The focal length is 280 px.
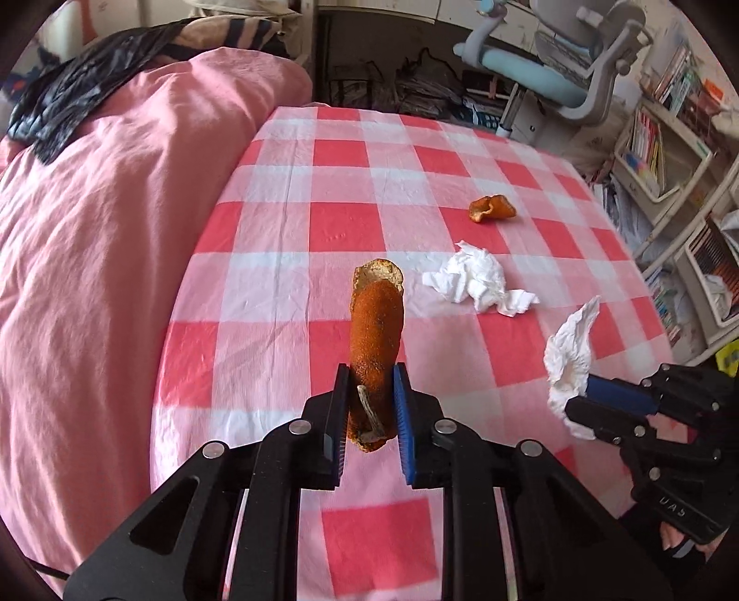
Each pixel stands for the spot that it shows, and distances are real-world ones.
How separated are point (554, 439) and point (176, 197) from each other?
0.33 meters

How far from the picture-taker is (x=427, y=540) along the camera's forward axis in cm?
10.6

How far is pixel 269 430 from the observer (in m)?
0.13

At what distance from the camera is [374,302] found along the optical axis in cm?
12.5

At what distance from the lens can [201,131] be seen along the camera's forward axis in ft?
0.70

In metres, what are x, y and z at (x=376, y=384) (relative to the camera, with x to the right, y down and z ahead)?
(0.004, 0.033, 0.110)

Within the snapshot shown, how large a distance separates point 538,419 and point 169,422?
223 mm

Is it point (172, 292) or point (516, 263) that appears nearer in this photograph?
point (172, 292)

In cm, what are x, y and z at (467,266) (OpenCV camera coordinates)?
(6.8, -2.4, 18.7)

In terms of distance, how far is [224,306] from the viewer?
162 mm

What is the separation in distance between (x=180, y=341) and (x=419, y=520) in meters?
0.17

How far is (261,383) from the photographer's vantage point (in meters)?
0.14

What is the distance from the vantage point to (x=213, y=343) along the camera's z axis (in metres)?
0.15

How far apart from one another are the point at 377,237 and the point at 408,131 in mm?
200

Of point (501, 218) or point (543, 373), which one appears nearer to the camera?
point (543, 373)

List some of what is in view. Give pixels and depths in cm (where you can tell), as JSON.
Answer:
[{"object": "pink duvet", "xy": [106, 222]}, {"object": "crumpled tissue wad", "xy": [476, 282], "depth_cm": 17.9}, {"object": "long orange peel", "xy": [375, 342], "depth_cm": 11.8}, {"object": "red-and-white checked tablecloth", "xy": [342, 222], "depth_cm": 21.3}, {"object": "small curled orange peel", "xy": [492, 209], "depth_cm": 22.5}]

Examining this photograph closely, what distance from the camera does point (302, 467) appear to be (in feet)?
0.22

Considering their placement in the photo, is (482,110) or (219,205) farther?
(482,110)
